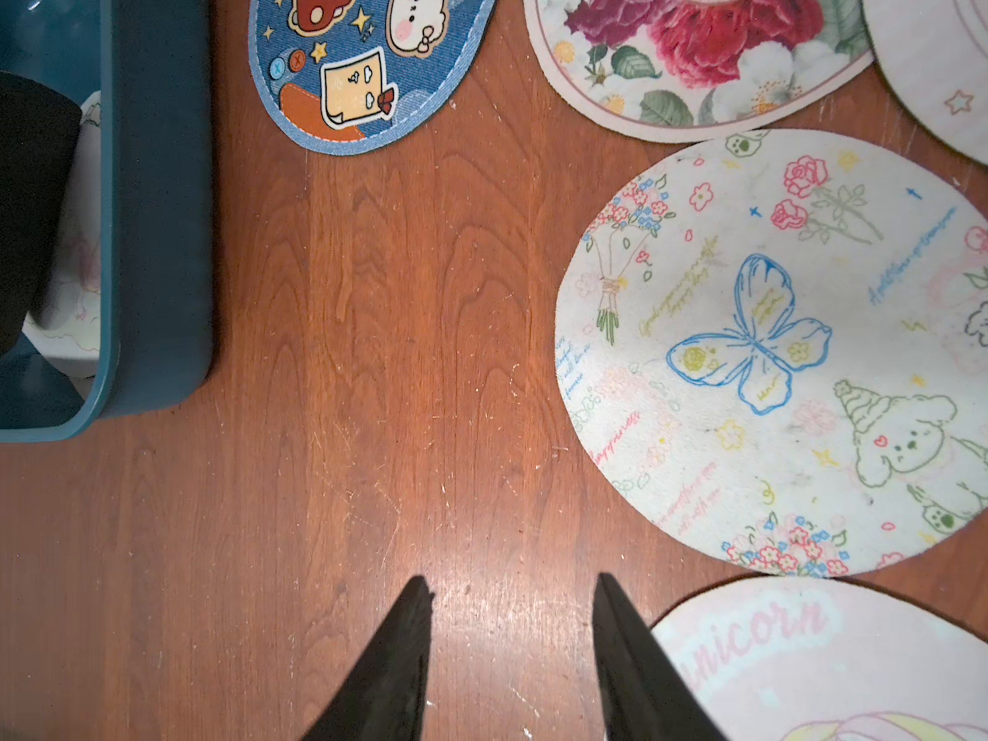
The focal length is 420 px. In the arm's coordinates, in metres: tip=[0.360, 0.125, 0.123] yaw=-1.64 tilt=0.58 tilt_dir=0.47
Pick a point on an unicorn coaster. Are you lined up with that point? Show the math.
Unicorn coaster: pixel (826, 661)
Going straight down, the gripper lands at: (591, 483)
Error right in the picture ≈ 0.095 m
Error up in the picture ≈ -0.061 m
Picture right, in the arm's axes = (cos(yaw), sin(yaw)) = (cos(-1.64), sin(-1.64)) = (-0.069, -0.998)
Picture up, in the arm's axes = (-sin(yaw), cos(yaw)) = (0.998, -0.069)
Move = error right * picture right + error up * picture up = 0.095 * (-0.069, -0.998) + (-0.061) * (0.998, -0.069) = (-0.067, -0.091) m
Target = tip + move = (0.360, 0.125) + (-0.067, -0.091) = (0.293, 0.034) m
Distance to move = sqrt((-0.067)^2 + (-0.091)^2) = 0.113 m
Lined up (within 0.02 m)? 0.113 >= 0.02, so no
